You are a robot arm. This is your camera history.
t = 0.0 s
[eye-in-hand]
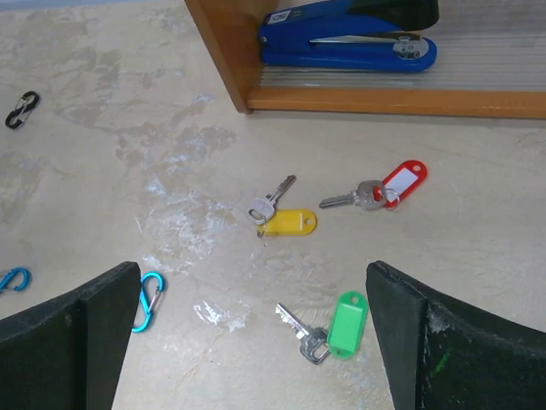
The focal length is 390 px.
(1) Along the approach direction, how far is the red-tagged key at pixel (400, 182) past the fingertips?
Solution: Approximately 13.8cm
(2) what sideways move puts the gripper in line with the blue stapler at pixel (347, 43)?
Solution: Right: 8.2cm
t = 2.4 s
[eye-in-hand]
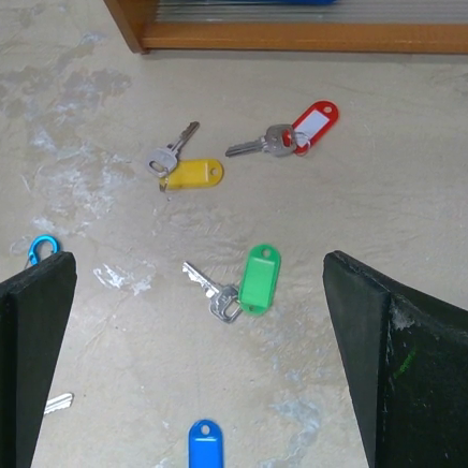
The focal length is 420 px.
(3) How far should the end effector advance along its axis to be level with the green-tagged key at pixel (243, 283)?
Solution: Approximately 6.4cm
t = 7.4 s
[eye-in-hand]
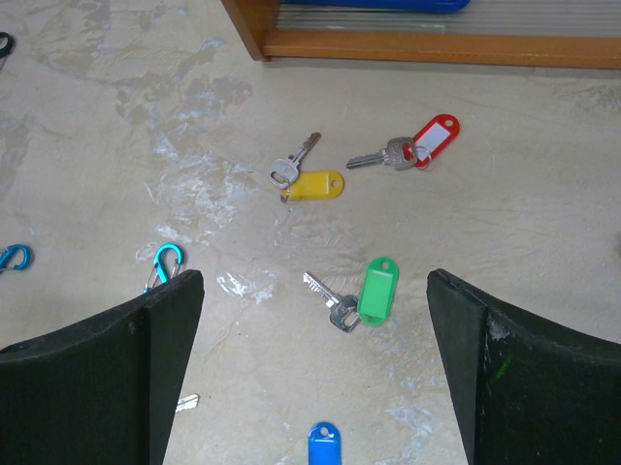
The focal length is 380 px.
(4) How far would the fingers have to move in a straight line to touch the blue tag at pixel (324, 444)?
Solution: Approximately 16.7cm
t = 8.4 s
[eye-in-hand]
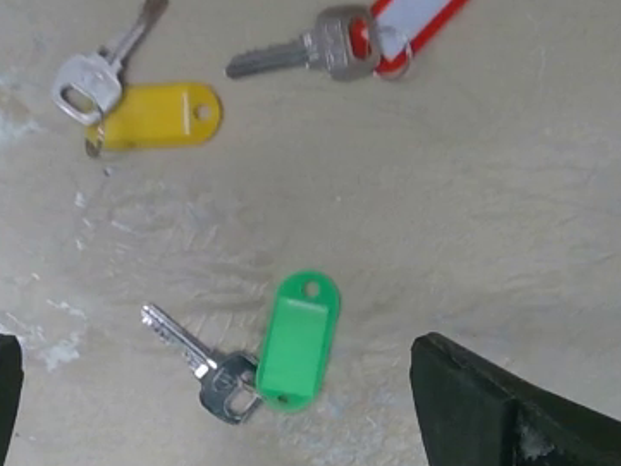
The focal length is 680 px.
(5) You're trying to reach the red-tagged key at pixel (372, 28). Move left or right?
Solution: Right
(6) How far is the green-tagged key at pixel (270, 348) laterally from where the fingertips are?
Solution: Right: 1.9cm
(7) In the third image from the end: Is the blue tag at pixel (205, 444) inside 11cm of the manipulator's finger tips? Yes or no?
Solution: No
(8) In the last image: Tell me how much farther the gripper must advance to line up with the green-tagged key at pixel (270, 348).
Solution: Approximately 4.6cm
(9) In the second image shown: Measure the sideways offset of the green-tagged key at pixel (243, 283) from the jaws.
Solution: Right: 3.0cm
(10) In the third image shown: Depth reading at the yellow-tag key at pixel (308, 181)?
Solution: Approximately 29.2cm
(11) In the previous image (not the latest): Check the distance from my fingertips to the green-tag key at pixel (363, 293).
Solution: Approximately 12.8cm
